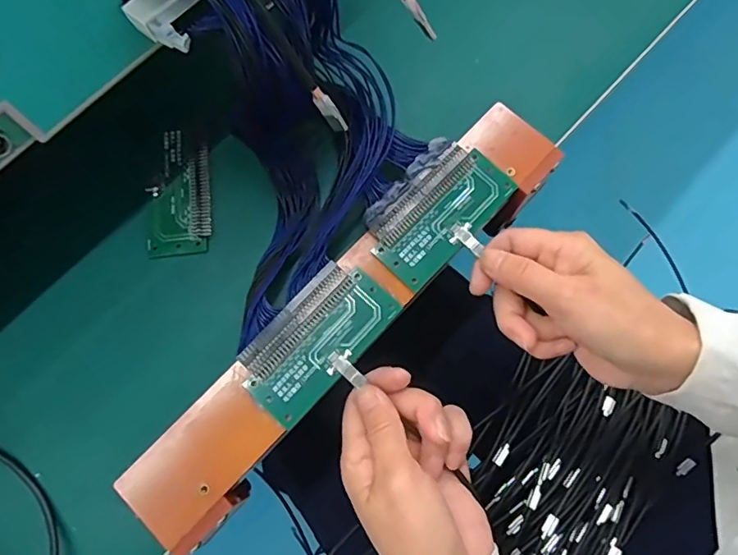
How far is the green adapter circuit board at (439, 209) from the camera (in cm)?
32.2
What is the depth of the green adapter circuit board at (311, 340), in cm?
30.4
